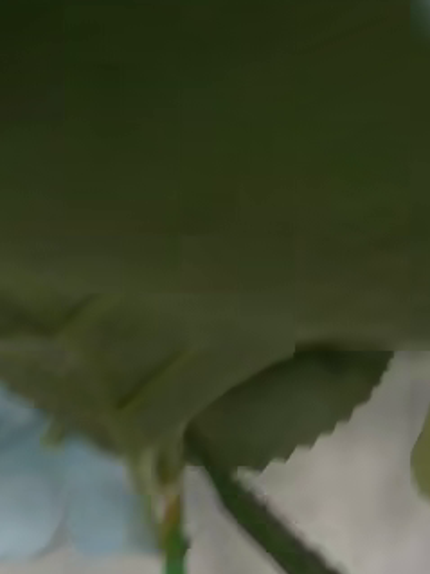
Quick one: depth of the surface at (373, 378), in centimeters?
~18.4cm

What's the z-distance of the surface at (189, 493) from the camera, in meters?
~0.162m

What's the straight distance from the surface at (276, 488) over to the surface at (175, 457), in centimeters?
~2.8cm

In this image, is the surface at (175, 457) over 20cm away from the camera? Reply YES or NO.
NO

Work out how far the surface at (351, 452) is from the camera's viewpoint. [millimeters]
~181mm

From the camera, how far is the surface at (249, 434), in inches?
~6.6in

